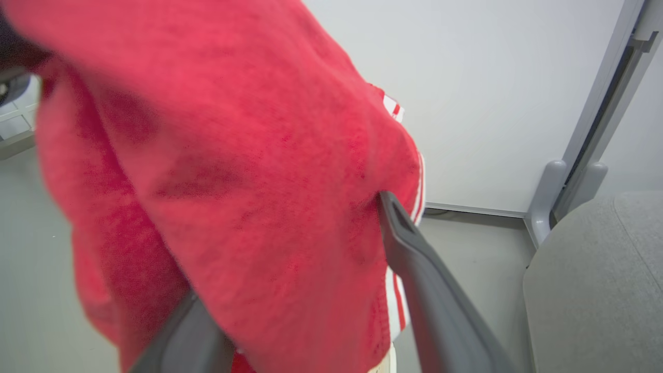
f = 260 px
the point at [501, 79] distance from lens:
19.2 in
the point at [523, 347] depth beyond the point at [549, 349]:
5.9 in
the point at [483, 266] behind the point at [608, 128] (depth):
5.6 in
